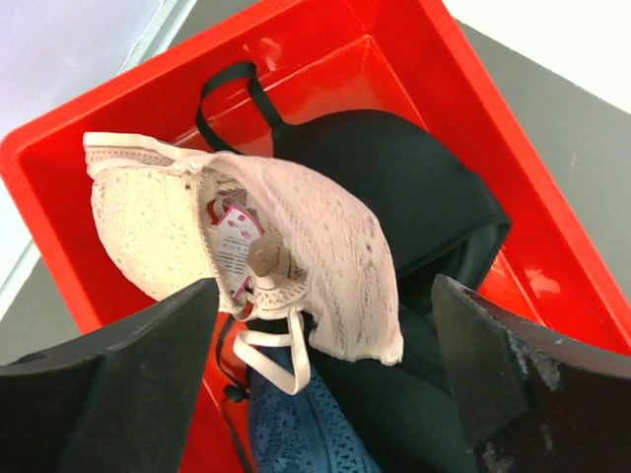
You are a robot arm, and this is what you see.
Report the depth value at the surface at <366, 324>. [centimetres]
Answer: It's roughly 18.2 cm from the lens.
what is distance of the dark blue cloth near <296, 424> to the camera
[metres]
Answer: Roughly 0.201 m.
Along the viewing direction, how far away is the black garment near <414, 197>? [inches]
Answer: It's about 9.4 in away.
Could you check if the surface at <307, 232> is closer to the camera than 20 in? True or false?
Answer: True.
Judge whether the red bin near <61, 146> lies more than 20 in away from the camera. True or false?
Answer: False.
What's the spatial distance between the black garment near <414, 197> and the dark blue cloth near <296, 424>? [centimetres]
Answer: Straight line: 14.7 cm.
